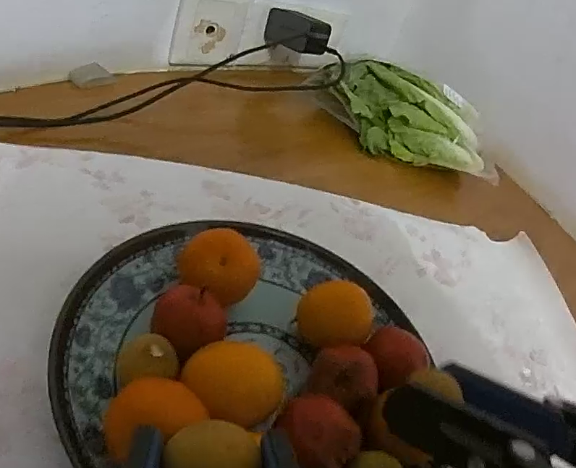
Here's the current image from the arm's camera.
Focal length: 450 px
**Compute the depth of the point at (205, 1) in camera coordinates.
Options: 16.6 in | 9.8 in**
16.6 in

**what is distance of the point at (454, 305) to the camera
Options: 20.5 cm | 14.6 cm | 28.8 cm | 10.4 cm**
28.8 cm

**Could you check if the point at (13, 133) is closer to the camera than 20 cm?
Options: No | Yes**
No

